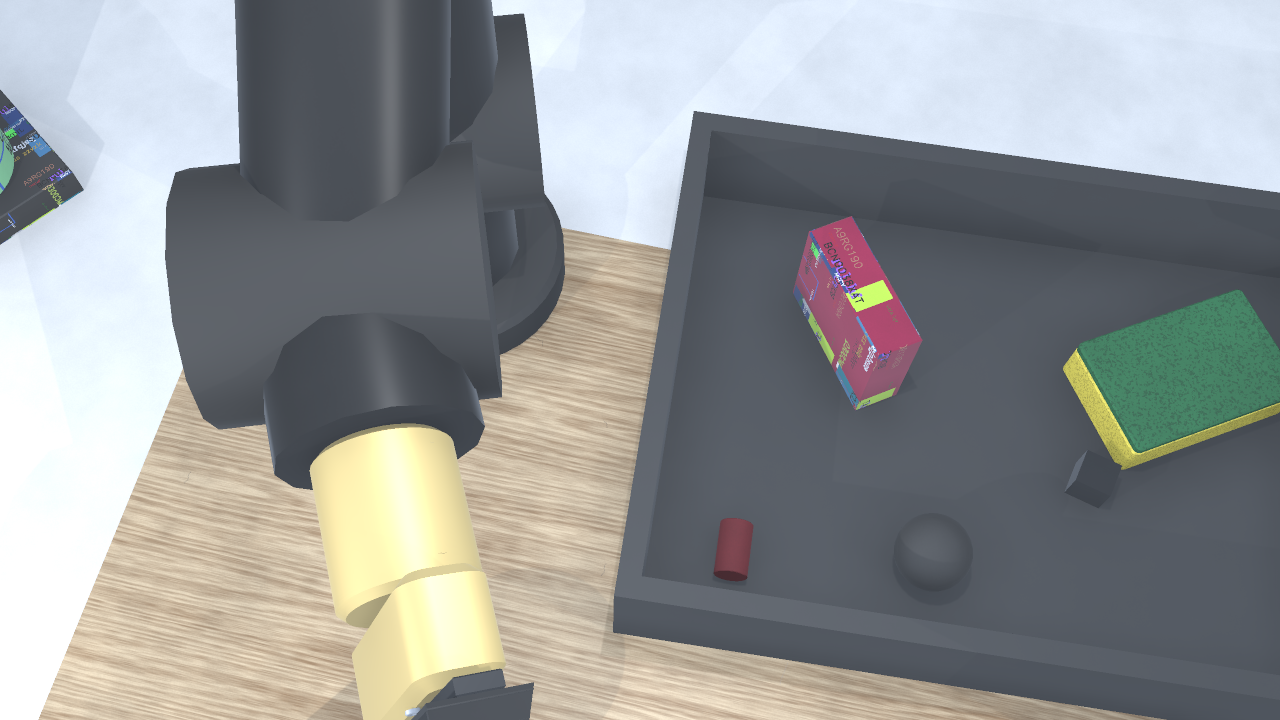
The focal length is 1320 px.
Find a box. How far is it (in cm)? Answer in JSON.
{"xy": [855, 313], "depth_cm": 73.2}
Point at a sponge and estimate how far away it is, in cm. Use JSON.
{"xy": [1178, 378], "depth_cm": 76.5}
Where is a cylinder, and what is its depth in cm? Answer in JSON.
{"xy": [733, 549], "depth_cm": 73.0}
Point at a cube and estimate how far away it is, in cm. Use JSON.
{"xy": [1093, 479], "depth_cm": 75.0}
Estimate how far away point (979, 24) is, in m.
0.920
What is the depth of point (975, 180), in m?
0.790
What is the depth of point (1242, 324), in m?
0.782
